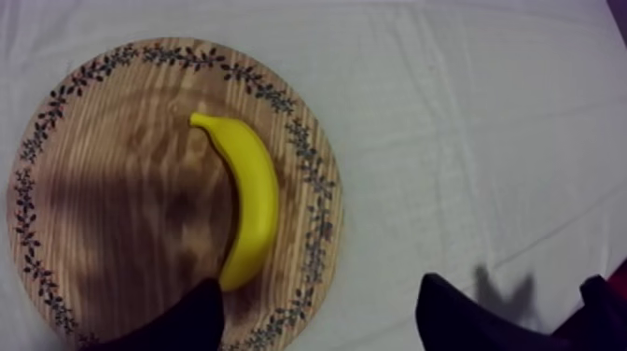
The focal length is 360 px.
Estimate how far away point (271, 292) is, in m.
0.310
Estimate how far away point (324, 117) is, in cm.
35.4
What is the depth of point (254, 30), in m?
0.350
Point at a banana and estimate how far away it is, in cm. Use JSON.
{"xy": [240, 147], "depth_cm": 29.9}
